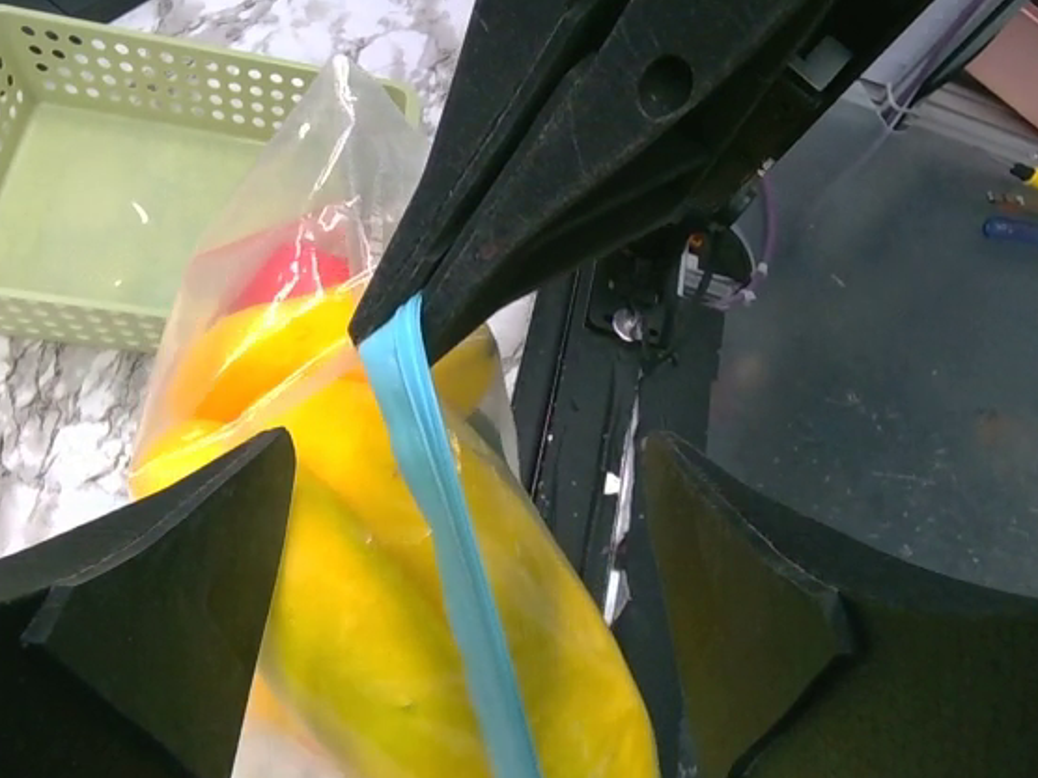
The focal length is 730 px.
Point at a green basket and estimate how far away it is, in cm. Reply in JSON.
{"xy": [111, 140], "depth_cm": 54.6}
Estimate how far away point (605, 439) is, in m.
0.542
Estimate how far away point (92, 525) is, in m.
0.094
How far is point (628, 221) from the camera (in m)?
0.160
